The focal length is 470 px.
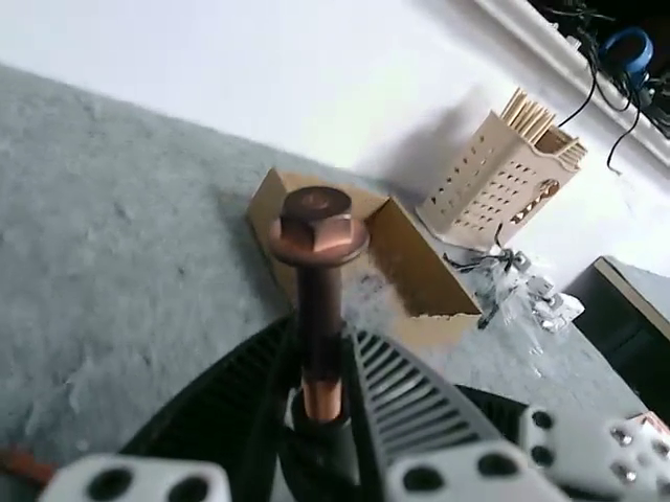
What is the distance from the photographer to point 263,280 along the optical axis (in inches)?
13.53

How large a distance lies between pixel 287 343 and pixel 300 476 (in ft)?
0.154

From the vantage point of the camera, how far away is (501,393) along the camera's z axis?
0.407 meters

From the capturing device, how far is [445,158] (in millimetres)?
678

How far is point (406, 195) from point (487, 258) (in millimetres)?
149

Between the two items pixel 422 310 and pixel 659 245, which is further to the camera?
pixel 659 245

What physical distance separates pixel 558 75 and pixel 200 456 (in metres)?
0.725

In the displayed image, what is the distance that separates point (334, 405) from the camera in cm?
12.4

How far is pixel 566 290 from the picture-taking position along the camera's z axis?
1278 millimetres

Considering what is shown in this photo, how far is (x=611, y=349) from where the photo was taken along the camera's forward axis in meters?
1.311

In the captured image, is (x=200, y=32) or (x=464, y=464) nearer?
(x=464, y=464)

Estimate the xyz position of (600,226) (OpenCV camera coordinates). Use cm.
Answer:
(59.4, -5.5, 106.2)

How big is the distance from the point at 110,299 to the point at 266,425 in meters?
0.201

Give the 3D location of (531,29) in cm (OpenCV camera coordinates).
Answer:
(24.3, -27.4, 58.7)

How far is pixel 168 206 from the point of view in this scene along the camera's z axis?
351 mm

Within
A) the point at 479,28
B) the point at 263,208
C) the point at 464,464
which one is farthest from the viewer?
the point at 479,28

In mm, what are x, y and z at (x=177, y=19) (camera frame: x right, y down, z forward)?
(-135, -198, 404)

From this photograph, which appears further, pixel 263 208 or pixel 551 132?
pixel 551 132

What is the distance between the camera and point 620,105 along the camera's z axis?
0.779 m

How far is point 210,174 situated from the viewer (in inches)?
16.56

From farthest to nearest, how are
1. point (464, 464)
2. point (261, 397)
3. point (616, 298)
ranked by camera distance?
point (616, 298)
point (261, 397)
point (464, 464)

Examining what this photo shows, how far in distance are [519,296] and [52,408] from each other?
50.8 cm

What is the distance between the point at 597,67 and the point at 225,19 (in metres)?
0.572
